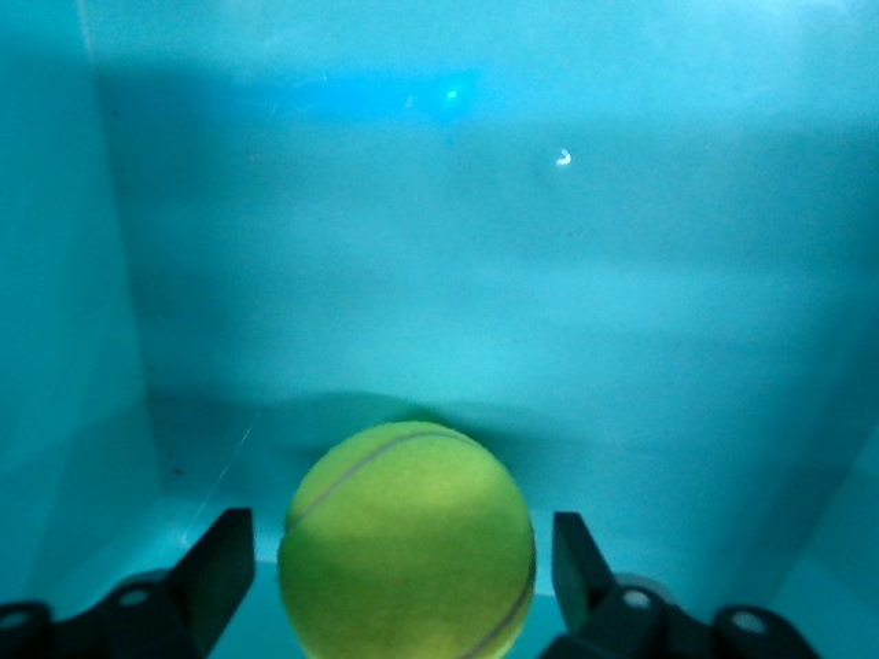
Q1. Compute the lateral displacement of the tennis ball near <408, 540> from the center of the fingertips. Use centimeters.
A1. 0.2 cm to the right

